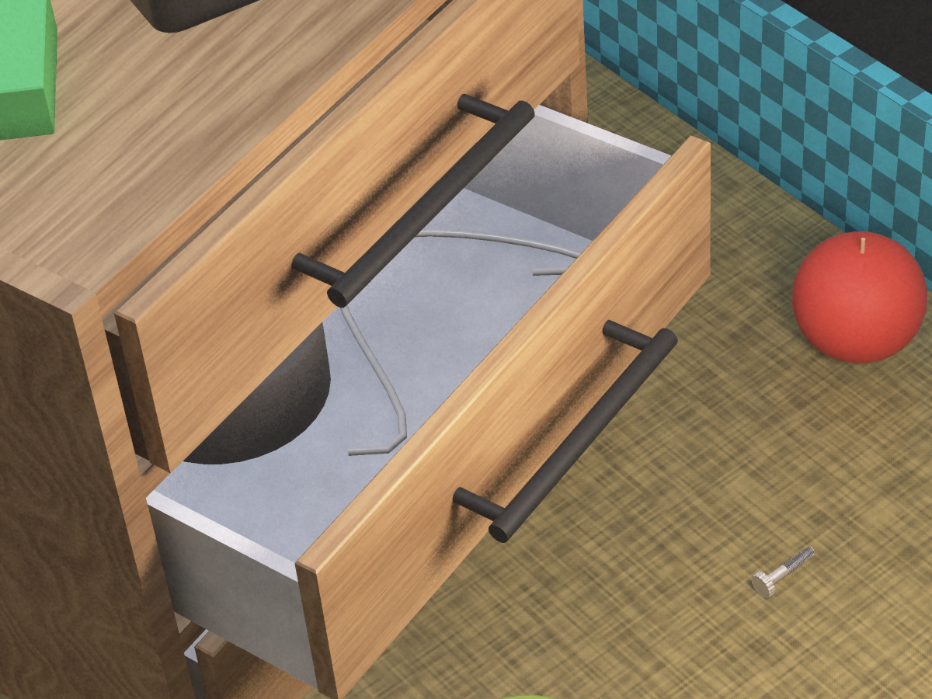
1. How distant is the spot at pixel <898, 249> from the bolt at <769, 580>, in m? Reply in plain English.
roughly 0.22 m
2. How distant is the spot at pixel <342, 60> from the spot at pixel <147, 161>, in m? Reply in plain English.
roughly 0.10 m
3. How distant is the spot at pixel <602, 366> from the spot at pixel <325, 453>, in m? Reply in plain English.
roughly 0.15 m
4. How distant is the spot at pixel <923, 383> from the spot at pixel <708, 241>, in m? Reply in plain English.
roughly 0.20 m
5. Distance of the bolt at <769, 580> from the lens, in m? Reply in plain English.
Roughly 1.29 m.
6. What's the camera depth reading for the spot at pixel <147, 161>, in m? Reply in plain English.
That's 1.04 m.
